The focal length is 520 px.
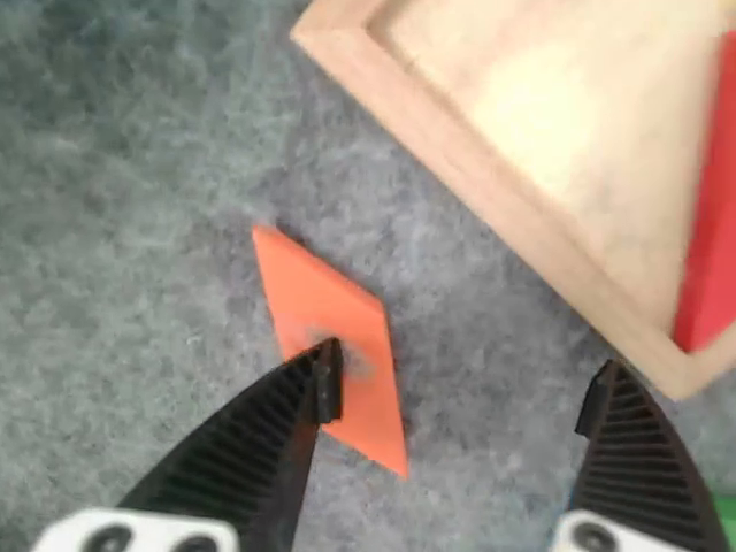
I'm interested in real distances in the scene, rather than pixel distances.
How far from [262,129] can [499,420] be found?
9.4cm

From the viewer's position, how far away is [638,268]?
0.121 metres

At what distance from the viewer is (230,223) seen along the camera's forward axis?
0.119 m

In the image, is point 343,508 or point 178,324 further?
point 343,508

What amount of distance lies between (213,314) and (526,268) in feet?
0.249

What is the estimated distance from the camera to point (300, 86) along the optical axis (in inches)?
4.30

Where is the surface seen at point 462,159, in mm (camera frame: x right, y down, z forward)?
(21, -23, 107)

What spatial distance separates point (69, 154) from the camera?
0.374 ft

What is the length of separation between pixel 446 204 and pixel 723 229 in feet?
0.191

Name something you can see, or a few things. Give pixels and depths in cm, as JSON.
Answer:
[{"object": "orange parallelogram", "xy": [329, 309], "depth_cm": 12.1}]

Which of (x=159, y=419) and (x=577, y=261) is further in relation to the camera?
(x=159, y=419)

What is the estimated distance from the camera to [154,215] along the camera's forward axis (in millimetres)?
119

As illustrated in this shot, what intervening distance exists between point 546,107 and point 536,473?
97 mm

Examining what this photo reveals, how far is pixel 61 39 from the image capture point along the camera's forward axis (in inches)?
4.18

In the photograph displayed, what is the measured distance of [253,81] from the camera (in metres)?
0.109

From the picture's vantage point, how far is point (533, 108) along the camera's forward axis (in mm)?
110

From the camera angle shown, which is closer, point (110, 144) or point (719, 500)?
point (110, 144)

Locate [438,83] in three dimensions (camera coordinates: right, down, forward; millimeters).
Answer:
(16, -38, 108)
